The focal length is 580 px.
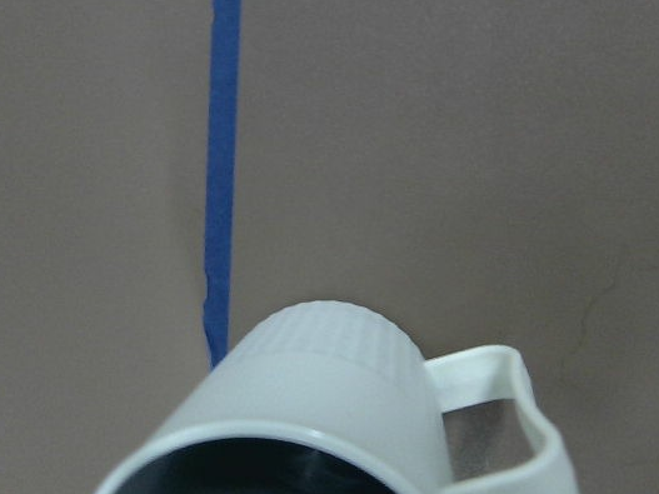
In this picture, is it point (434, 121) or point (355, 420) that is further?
point (434, 121)

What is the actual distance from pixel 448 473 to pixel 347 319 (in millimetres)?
58

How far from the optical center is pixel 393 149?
193 millimetres

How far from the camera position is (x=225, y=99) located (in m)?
0.197

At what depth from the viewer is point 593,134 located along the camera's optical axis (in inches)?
7.26

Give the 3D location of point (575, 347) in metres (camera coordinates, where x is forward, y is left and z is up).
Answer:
(0.197, -0.084, -0.034)

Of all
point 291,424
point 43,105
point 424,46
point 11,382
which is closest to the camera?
point 291,424

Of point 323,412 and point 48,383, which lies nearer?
point 323,412

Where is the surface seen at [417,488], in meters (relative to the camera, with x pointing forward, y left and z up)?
(0.127, -0.019, -0.052)

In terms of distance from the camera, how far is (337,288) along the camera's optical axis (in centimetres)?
20.4

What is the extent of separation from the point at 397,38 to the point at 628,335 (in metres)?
0.125

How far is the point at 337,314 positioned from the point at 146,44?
0.371 feet

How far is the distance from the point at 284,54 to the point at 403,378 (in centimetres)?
11.1

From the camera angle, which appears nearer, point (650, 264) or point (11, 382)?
point (650, 264)

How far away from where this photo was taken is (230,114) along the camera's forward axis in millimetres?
198

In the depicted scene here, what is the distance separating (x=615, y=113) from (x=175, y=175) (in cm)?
14.8

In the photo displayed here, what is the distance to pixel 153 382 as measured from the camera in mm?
220

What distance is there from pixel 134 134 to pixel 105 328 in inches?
2.91

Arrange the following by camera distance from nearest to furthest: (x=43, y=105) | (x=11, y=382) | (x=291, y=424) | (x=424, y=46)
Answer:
(x=291, y=424)
(x=424, y=46)
(x=43, y=105)
(x=11, y=382)

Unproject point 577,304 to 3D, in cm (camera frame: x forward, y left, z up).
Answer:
(19.5, -8.3, -1.9)

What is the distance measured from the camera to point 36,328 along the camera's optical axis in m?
0.223

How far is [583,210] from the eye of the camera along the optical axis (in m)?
0.189

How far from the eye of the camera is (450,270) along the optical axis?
0.650 ft
